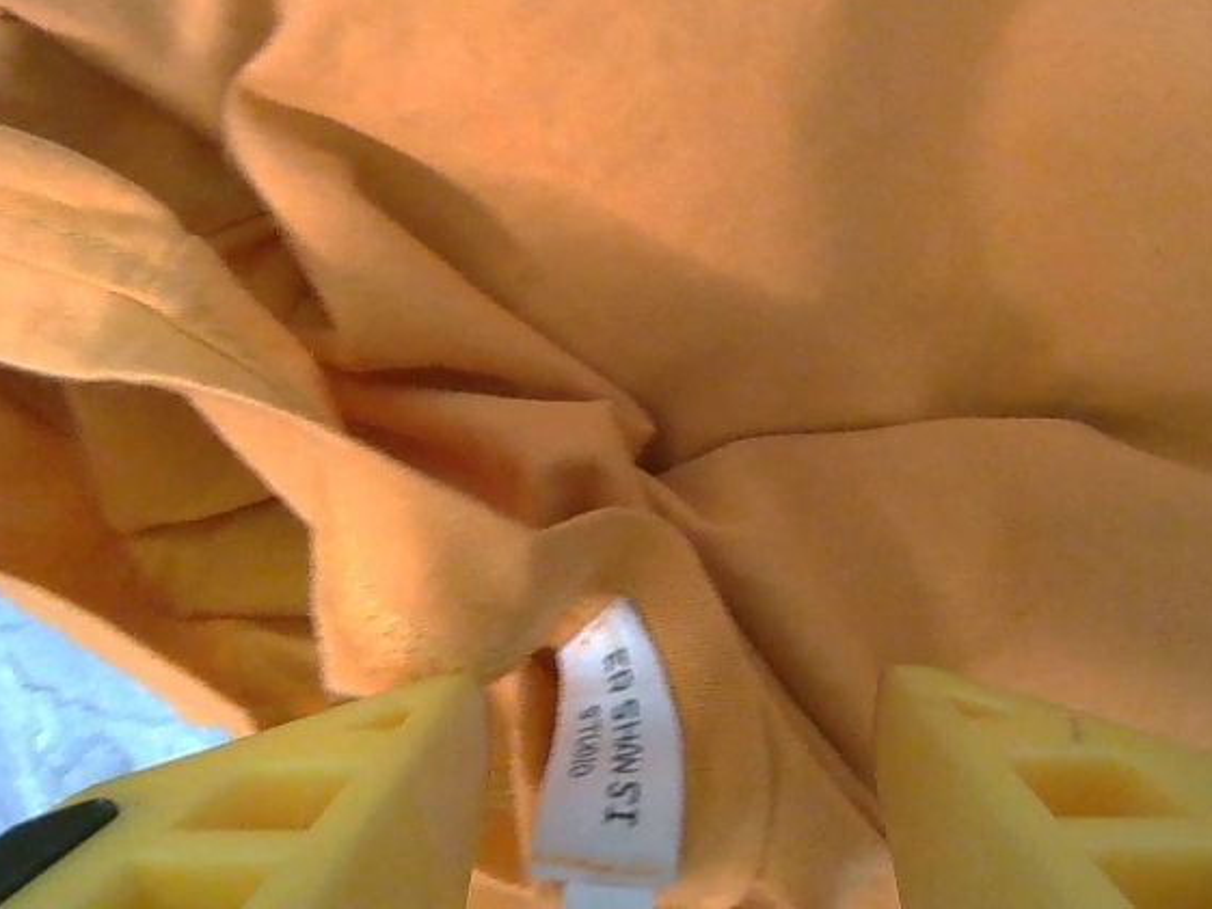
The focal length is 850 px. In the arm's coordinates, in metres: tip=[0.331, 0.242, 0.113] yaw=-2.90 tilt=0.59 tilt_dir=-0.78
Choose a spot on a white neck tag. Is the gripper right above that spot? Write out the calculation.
White neck tag: at (608, 758)
Where the gripper would land: (776, 622)
Offset right in the image ≈ -0.017 m
Offset up in the image ≈ -0.013 m
Image right, in the arm's axes = (cos(yaw), sin(yaw)) = (cos(-2.90), sin(-2.90)) = (-0.971, -0.239)
Image up, in the arm's axes = (-sin(yaw), cos(yaw)) = (0.239, -0.971)
Move = offset right × image right + offset up × image up = -0.017 × (-0.971, -0.239) + (-0.013) × (0.239, -0.971) = (0.013, 0.017) m
New position = tip + move = (0.331, 0.242) + (0.013, 0.017) = (0.344, 0.259) m
Distance to move = √(0.013² + 0.017²) = 0.021 m
Lined up (within 0.02 m)? 0.021 ≥ 0.02, so no
